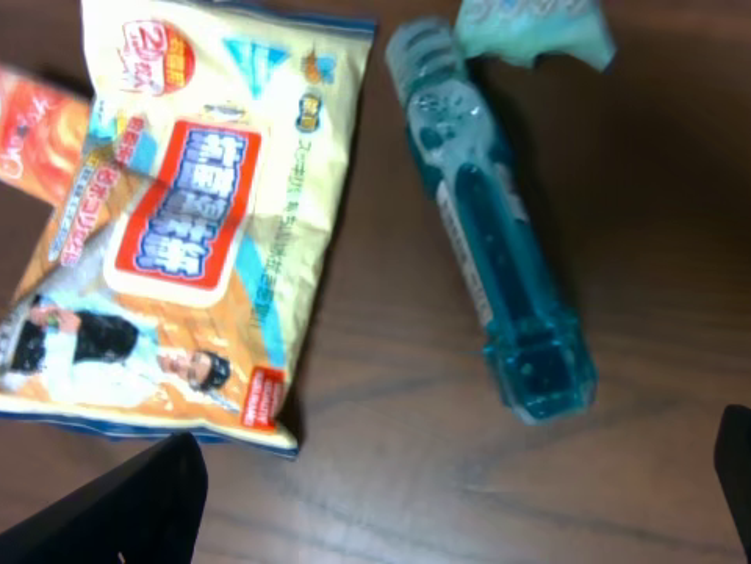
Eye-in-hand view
From the camera's view, the space between the small orange packet seen at <19, 135> and the blue bottle seen at <537, 354> lies on which side of the small orange packet seen at <19, 135>, left or right?
Right
Sweeping right in the camera image, does the gripper travel away from or toward the small orange packet seen at <19, 135>?
Away from
